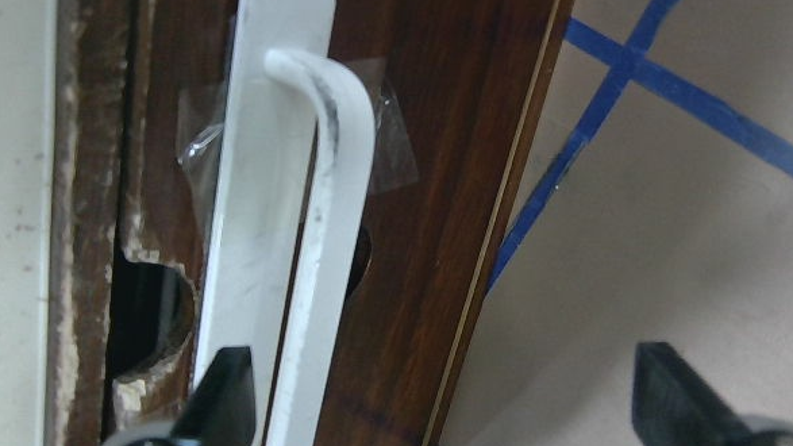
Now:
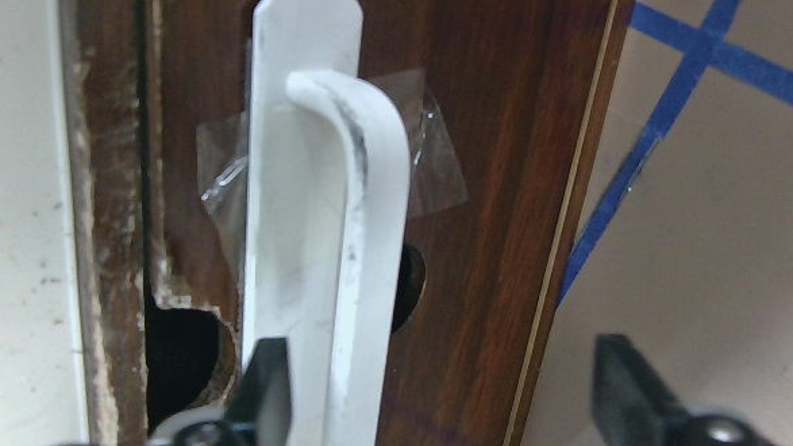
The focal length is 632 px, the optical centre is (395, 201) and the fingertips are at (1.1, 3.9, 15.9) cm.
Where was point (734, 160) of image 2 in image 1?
[648, 164]
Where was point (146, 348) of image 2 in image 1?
[111, 299]
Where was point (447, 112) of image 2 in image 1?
[403, 101]
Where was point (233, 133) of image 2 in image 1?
[211, 100]
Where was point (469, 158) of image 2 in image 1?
[418, 146]
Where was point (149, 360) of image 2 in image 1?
[112, 311]
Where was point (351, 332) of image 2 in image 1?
[312, 287]
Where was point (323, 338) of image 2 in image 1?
[277, 302]
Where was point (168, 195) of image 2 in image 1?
[147, 153]
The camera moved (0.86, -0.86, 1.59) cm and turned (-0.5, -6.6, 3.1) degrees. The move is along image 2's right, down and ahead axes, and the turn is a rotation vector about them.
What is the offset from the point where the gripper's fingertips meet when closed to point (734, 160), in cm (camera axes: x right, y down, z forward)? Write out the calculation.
Same point in image 1: (648, 164)
Lens distortion: small
Without the rotation = (648, 164) rotated by (0.5, 6.6, -3.1) degrees = (734, 140)
Disparity in y = 140 − 160 = -20 px
Pixels from centre = 140 − 201 = -61 px
Depth = (focal length × move down − pixels from centre × move ahead) / disparity = (632 × (-0.86) − (-61) × 1.59) / (-20) = (-543.52 − (-96.99)) / (-20) = -446.53 / (-20) = 22.3 cm
Right of the camera = (x − centre x) × depth / focal length = (734 − 395) × 22.3 / 632 = 12.0 cm
Down from the camera = (y − centre y) × depth / focal length = (160 − 201) × 22.3 / 632 = -1.4 cm
Offset = (right, down, depth) − fingertips = (12.0, -1.4, 22.3) − (1.1, 3.9, 15.9) = (10.9, -5.3, 6.4) cm
Between the fingers? no
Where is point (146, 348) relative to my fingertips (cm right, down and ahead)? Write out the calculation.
Same point in image 1: (111, 299)
Lens distortion: small
Without the rotation = (111, 299) rotated by (0.5, 6.6, -3.1) degrees = (200, 302)
Disparity in x = 200 − 146 = 54 px
Pixels from centre = 200 − 395 = -195 px
Depth = (focal length × move right − pixels from centre × move ahead) / disparity = (632 × 0.86 − (-195) × 1.59) / 54 = (543.52 − (-310.05)) / 54 = 853.57 / 54 = 15.8 cm
Right of the camera = (x − centre x) × depth / focal length = (146 − 395) × 15.8 / 632 = -6.2 cm
Down from the camera = (y − centre y) × depth / focal length = (348 − 201) × 15.8 / 632 = 3.7 cm
Offset = (right, down, depth) − fingertips = (-6.2, 3.7, 15.8) − (1.1, 3.9, 15.9) = (-7.3, -0.2, -0.1) cm
Between the fingers? no
